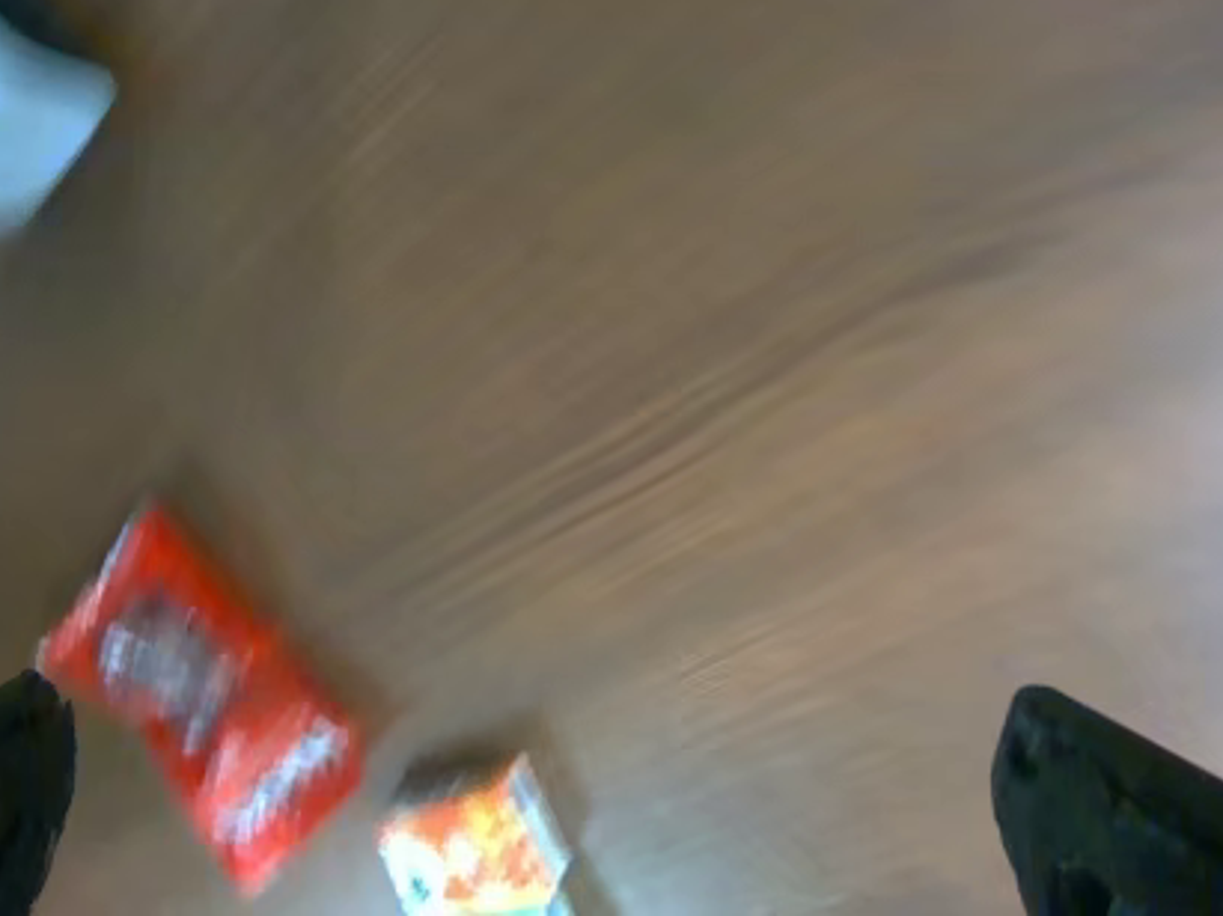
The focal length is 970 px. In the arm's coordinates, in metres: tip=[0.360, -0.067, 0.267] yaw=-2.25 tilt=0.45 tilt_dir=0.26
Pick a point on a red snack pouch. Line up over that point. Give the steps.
Red snack pouch: at (159, 649)
Going straight down, the gripper lands at: (811, 356)
Error right in the picture ≈ -0.289 m
Error up in the picture ≈ -0.155 m
Picture right, in the arm's axes = (cos(yaw), sin(yaw)) = (cos(-2.25), sin(-2.25)) = (-0.628, -0.778)
Picture up, in the arm's axes = (-sin(yaw), cos(yaw)) = (0.778, -0.628)
Move = error right · picture right + error up · picture up = -0.289 · (-0.628, -0.778) + (-0.155) · (0.778, -0.628) = (0.061, 0.322) m
Goal = tip + move = (0.360, -0.067) + (0.061, 0.322) = (0.421, 0.255) m
Distance to move = √(0.061² + 0.322²) = 0.328 m
Lined up before the move (within 0.02 m)? 0.328 ≥ 0.02, so no
